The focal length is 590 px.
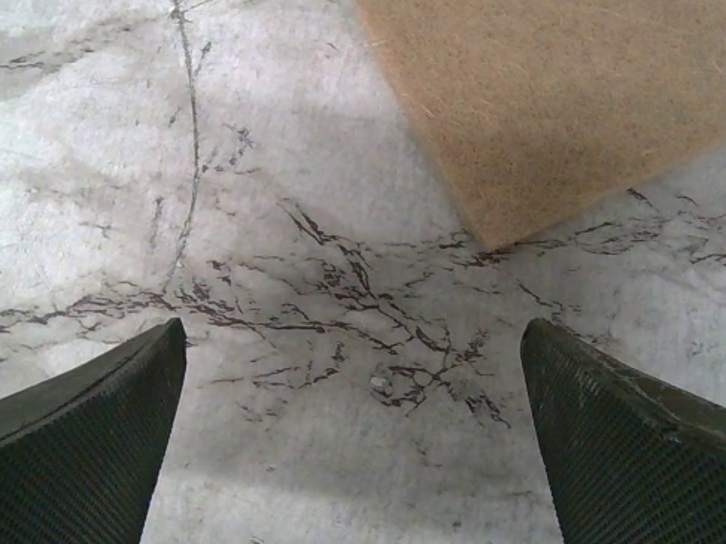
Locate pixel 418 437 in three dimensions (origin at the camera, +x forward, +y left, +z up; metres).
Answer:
(0.174, -0.016, -0.049)

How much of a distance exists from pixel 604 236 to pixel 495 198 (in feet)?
0.125

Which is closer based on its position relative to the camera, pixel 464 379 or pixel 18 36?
pixel 464 379

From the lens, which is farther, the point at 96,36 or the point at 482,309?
the point at 96,36

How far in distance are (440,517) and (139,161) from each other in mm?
149

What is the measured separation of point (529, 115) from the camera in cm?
19.1

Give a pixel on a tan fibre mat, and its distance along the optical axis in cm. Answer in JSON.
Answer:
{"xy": [598, 58], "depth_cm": 19.5}

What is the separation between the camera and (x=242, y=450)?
17.4 centimetres

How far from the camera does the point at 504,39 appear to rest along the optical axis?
0.647 ft

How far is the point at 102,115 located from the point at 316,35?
3.15 inches

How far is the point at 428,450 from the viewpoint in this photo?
6.81 inches

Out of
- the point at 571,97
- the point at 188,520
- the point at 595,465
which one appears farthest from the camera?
the point at 571,97

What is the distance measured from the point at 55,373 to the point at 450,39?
6.59 inches

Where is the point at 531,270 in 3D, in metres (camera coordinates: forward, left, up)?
(0.186, -0.053, 0.000)

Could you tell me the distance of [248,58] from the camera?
20.6 cm

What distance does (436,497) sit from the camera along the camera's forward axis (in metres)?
0.170

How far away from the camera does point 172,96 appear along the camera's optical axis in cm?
20.3

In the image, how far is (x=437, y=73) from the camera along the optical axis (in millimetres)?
195
